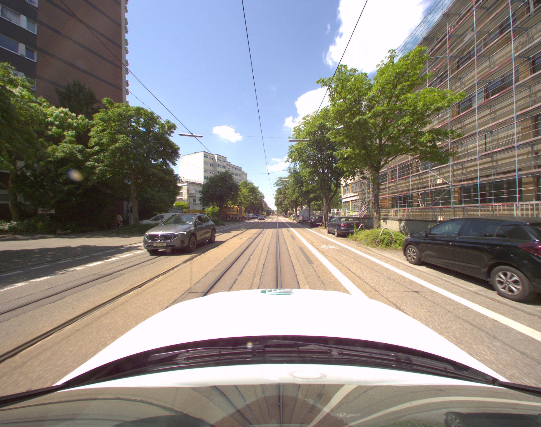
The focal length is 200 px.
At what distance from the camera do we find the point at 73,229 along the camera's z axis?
17.0 metres

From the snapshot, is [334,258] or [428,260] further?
[334,258]

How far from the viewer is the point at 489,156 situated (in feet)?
54.3

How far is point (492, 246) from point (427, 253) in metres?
3.34

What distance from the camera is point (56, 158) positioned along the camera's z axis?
13907mm

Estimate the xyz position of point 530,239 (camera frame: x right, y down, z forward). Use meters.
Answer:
(4.41, 0.46, 3.49)

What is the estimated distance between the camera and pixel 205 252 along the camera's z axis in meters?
8.36

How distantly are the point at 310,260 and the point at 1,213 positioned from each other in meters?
27.8

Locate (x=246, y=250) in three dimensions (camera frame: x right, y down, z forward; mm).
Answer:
(-1202, 1605, 8686)

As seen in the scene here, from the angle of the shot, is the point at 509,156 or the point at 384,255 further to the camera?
the point at 509,156

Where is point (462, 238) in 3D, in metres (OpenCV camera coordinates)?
(4.20, 0.57, 4.51)

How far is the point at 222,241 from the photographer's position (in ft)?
38.6

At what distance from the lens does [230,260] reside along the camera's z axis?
22.1 ft

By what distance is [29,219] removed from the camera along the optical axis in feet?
58.3

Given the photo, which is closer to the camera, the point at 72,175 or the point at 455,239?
the point at 455,239

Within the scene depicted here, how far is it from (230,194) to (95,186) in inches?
962

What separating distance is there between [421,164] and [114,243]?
3062cm

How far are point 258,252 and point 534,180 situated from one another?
20160 millimetres

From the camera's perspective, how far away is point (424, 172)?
2260 cm

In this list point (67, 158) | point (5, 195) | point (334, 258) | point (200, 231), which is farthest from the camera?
point (5, 195)

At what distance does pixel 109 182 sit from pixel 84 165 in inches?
103

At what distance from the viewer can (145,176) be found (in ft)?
61.3

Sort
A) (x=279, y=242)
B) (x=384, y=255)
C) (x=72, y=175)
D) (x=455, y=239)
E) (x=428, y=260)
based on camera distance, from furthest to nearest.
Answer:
(x=72, y=175), (x=279, y=242), (x=384, y=255), (x=428, y=260), (x=455, y=239)
